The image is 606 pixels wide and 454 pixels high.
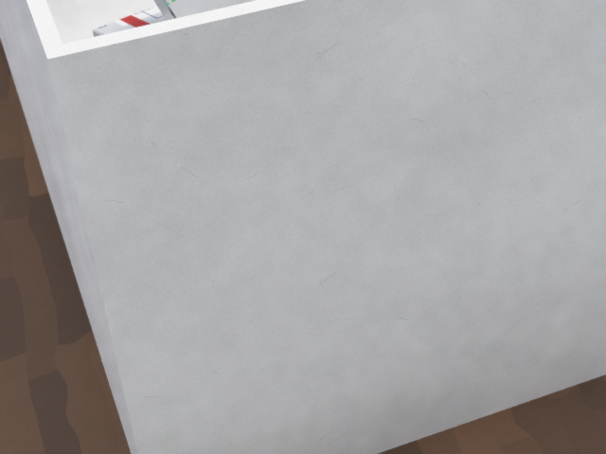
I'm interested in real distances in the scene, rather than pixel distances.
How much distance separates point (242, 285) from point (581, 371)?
0.182 meters

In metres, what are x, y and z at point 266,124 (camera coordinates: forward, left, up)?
(0.281, 0.010, 0.027)

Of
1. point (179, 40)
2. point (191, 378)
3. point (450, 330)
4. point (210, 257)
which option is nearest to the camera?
point (179, 40)

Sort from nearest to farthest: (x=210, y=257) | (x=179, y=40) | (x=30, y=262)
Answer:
1. (x=179, y=40)
2. (x=210, y=257)
3. (x=30, y=262)

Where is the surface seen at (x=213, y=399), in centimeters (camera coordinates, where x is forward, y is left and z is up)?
(35.7, 3.0, -5.8)

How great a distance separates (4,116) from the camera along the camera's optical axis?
1.878 feet

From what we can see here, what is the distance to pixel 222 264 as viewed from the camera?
1.025ft

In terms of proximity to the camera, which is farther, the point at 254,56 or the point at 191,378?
the point at 191,378

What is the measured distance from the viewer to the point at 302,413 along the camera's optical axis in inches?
15.09

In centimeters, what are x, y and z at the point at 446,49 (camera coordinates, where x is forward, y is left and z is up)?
(28.7, -3.9, 4.8)

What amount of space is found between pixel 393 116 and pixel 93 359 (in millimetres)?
217

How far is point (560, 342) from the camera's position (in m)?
0.416

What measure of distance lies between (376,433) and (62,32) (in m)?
0.332

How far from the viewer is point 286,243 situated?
317 millimetres

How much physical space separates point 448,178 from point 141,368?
11.2cm

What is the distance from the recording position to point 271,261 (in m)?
0.320

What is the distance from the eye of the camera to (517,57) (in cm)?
29.9

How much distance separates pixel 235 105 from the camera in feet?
0.896

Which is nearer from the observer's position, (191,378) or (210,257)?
(210,257)

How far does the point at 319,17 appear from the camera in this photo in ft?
0.865

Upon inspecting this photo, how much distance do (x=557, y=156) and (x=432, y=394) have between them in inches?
4.60

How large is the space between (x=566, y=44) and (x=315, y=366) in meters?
0.138
